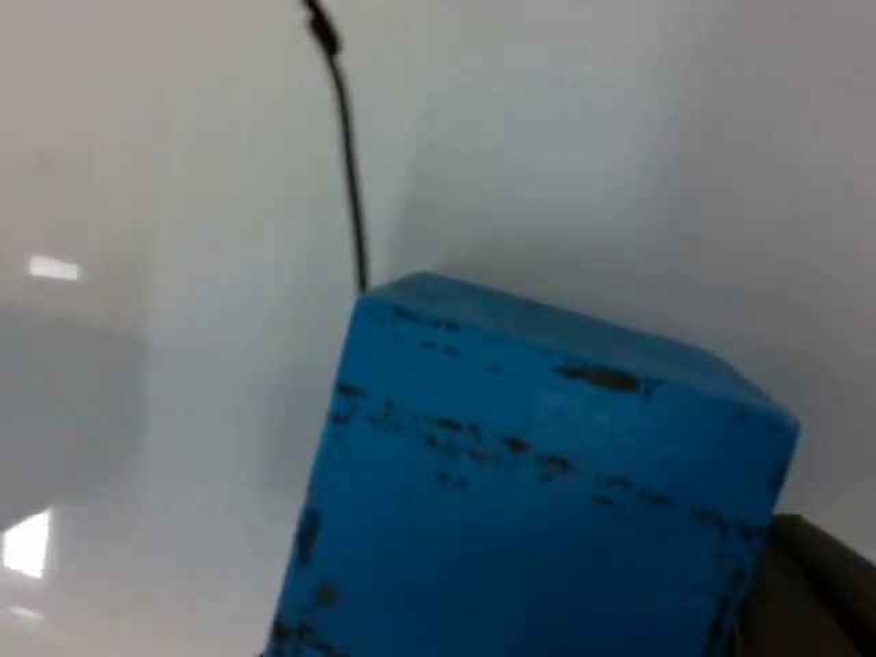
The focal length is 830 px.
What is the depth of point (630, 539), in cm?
9.8
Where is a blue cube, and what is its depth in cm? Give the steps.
Position in the image: (545, 479)
Edge pixels: (317, 456), (753, 570)
Size in pixels = √((753 − 317)² + (570 − 456)²) = 451 px
Real size ≈ 5.2 cm
Depth = focal length × real size ÷ size in pixels = 830 × 5.2 ÷ 451 = 9.6 cm
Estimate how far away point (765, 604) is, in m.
0.092
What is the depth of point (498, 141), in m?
0.142
